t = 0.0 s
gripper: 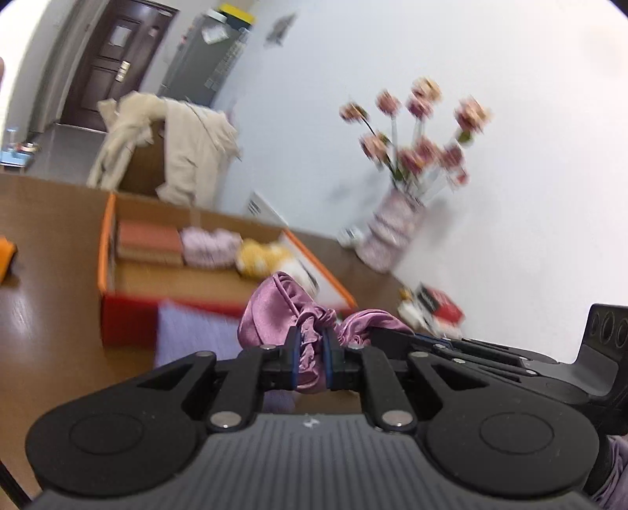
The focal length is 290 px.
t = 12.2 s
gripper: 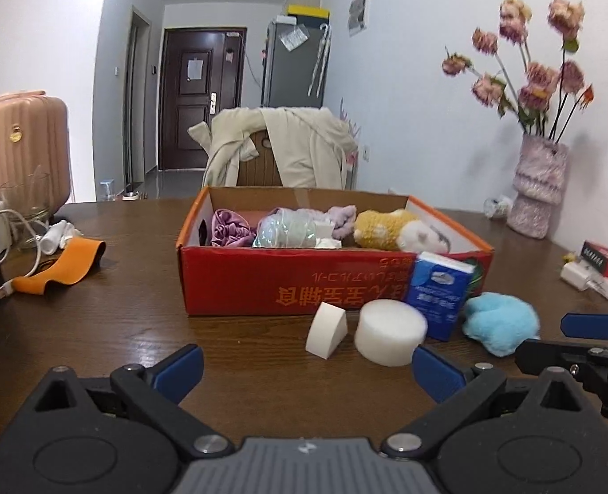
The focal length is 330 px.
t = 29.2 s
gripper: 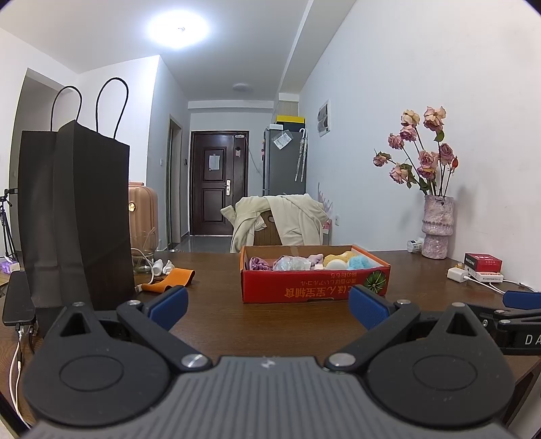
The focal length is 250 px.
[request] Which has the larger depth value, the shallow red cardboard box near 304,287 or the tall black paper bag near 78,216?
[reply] the shallow red cardboard box
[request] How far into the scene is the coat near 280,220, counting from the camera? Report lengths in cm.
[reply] around 136.7 centimetres
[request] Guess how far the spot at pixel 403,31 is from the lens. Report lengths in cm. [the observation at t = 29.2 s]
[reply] around 88.1 centimetres
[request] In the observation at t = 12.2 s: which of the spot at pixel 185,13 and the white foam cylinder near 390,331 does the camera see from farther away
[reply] the spot at pixel 185,13
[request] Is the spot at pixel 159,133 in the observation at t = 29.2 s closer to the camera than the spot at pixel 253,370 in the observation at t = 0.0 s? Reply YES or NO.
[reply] NO
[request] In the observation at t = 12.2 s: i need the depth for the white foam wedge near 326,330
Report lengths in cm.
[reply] around 25.0 centimetres
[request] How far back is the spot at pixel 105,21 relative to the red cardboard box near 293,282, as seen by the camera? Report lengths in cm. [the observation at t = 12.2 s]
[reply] around 154.2 centimetres
